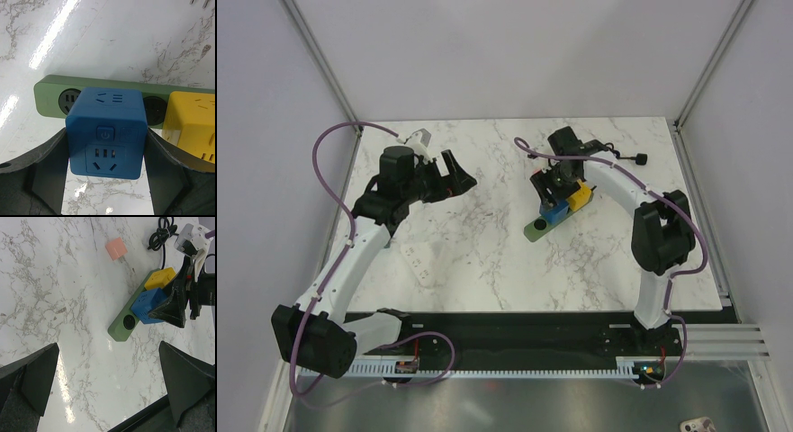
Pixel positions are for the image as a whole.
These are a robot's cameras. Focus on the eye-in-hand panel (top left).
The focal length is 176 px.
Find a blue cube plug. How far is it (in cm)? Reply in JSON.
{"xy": [107, 132], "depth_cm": 12.7}
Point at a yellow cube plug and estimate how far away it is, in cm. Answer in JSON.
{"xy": [210, 130], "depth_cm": 13.0}
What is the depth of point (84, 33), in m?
0.195
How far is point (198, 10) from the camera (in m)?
0.173
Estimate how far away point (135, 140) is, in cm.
12.9
